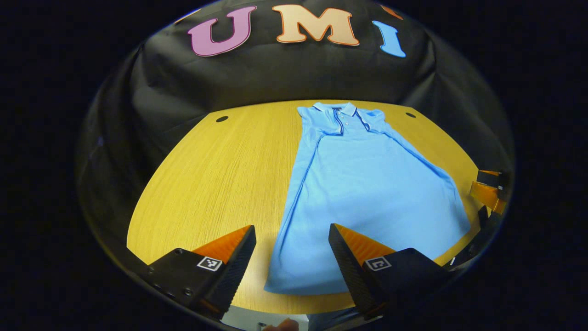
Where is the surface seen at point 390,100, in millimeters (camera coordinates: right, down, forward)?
(491, -387, 556)

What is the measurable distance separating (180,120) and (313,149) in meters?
0.70

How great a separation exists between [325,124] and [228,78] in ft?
1.54

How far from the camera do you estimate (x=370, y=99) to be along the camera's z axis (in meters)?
0.56

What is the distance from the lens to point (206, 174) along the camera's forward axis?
289mm

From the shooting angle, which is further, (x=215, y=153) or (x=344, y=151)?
(x=215, y=153)

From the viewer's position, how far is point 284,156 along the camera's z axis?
31.1 centimetres

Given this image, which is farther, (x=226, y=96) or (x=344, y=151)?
(x=226, y=96)

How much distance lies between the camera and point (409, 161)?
0.26 meters

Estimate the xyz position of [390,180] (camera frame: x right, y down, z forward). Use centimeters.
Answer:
(18.1, 2.9, 23.2)

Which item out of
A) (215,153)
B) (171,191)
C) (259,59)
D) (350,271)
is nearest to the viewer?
(350,271)

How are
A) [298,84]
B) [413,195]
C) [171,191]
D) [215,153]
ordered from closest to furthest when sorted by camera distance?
[413,195], [171,191], [215,153], [298,84]

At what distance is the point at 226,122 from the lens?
1.615ft

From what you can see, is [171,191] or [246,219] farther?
[171,191]

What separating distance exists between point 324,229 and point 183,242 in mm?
239

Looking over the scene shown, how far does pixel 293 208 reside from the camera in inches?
8.41

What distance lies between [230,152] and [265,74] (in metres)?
0.41

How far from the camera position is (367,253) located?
8.2cm

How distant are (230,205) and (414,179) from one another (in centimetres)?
35.8

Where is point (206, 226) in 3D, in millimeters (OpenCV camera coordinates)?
(-146, 112, 194)

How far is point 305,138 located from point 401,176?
233 mm

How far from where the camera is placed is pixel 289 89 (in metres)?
0.54

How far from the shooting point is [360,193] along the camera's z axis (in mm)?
223
